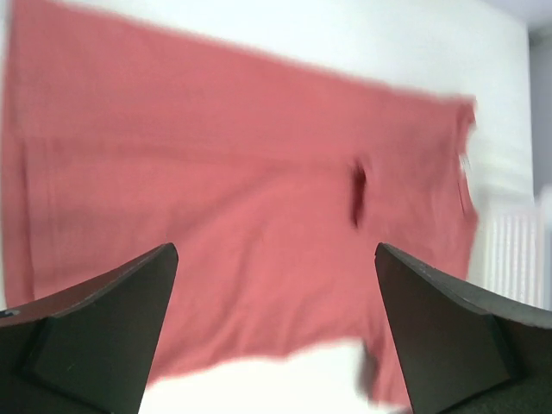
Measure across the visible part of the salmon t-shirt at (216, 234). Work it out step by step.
Real size ≈ 36.1 cm
Endpoints: (184, 372), (259, 53)
Size in the image = √((259 − 184)² + (372 − 53)²) = 328 px
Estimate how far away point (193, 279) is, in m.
0.35
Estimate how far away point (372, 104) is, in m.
0.46
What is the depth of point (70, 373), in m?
0.07
